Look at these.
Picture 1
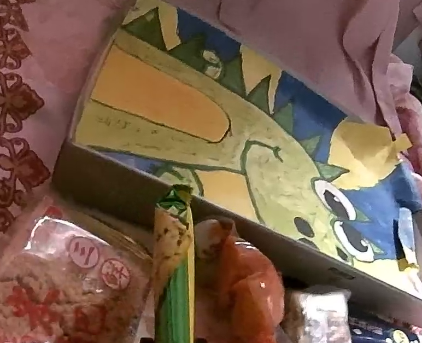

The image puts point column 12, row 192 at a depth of 7.5 inches.
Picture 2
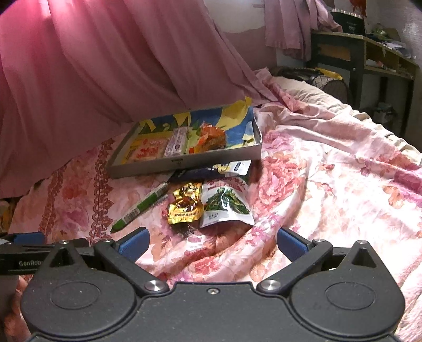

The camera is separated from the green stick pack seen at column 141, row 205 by 13.5 inches.
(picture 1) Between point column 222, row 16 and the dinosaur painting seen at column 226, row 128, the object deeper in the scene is point column 222, row 16.
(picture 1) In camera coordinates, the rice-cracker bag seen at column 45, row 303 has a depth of 6.0 inches.
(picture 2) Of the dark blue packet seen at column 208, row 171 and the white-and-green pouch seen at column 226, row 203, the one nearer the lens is the white-and-green pouch.
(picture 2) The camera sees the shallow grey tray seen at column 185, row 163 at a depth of 15.4 inches.
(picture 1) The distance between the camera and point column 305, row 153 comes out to 15.5 inches.
